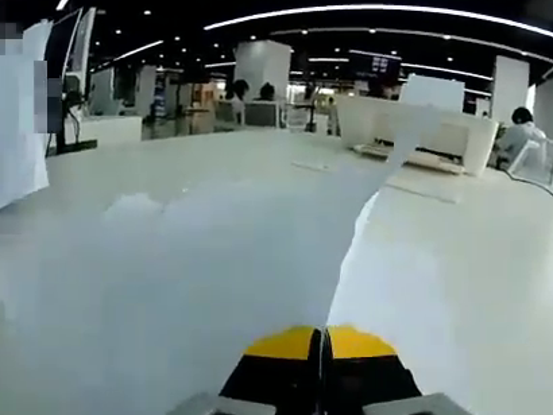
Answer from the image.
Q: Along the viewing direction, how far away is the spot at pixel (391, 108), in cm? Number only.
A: 63.7
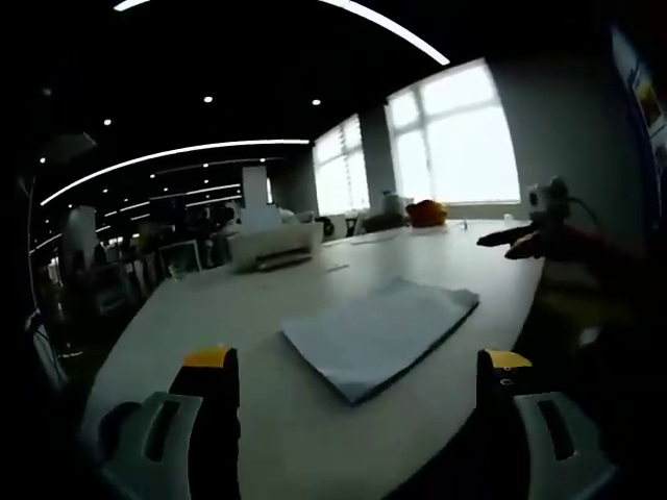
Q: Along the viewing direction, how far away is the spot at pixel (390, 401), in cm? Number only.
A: 17.7
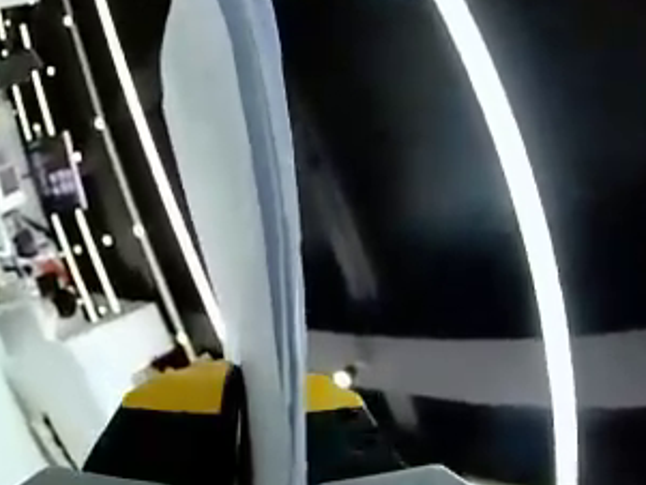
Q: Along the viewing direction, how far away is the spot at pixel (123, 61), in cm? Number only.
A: 385.0
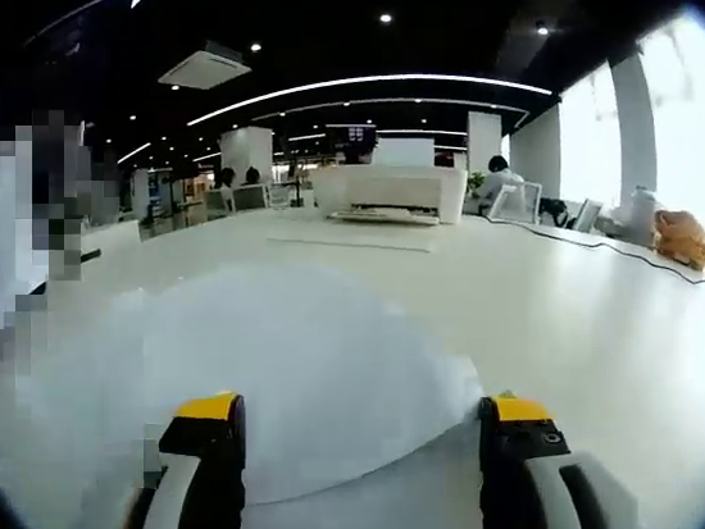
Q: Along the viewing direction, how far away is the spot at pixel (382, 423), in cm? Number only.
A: 10.3
